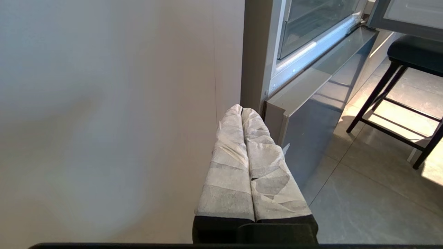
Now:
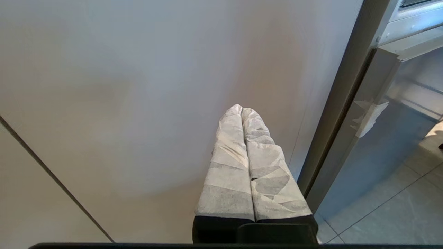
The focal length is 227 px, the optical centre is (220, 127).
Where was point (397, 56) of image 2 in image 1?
[284, 111]
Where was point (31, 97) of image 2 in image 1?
out of view
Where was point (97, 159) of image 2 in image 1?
out of view
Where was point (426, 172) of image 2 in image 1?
[341, 157]
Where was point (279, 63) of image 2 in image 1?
[172, 152]
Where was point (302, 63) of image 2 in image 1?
[198, 140]
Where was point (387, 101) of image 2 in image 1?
[287, 143]
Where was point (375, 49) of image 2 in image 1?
[266, 102]
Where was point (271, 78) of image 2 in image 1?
[168, 167]
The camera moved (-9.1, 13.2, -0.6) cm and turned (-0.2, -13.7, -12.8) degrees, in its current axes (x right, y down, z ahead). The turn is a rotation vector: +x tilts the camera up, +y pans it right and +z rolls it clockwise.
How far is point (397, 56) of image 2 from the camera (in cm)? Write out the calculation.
In image 1: (284, 111)
Lens distortion: small
Without the rotation = (284, 111) rotated by (0.2, 13.7, 12.8) degrees = (350, 131)
Shift in y = 131 - 56 = 75 px
Pixels from centre = 131 - 127 = 4 px
Depth = (focal length * move down - pixels from centre * move ahead) / shift = (227 * 13.2 - 4 * (-0.6)) / 75 = (2996.4 - (-2.4)) / 75 = 2998.8 / 75 = 40.0 cm
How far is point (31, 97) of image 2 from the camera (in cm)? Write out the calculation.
In image 1: out of view, so can't triangulate
Depth by eye: about 22.0 cm
